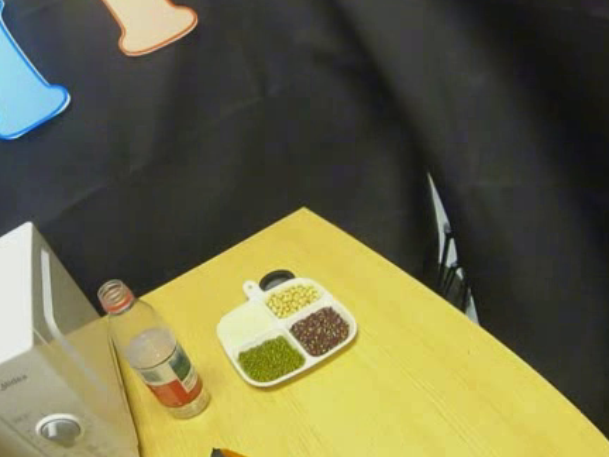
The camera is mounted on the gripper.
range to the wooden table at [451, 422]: 419 millimetres.
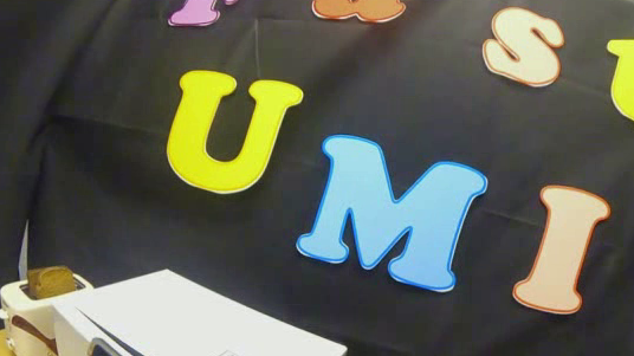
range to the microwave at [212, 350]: 455 millimetres.
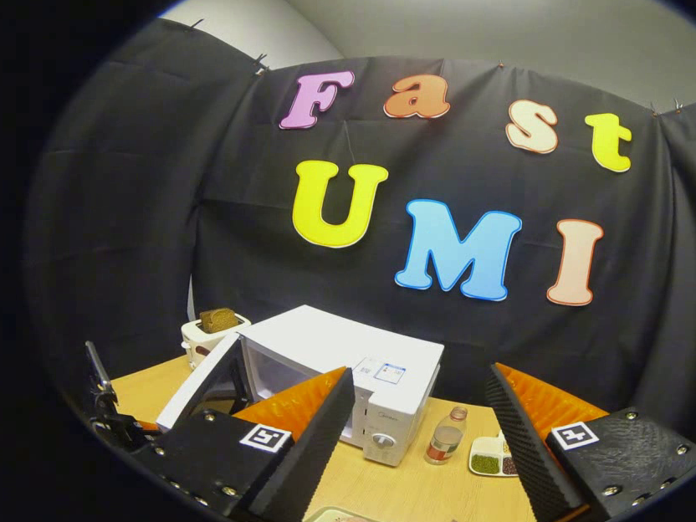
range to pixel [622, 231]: 499 millimetres.
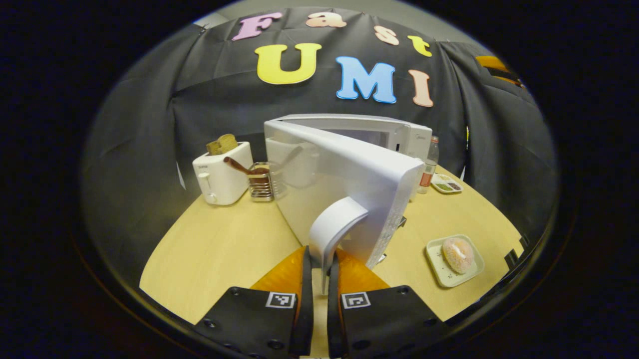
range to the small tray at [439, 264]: 233 millimetres.
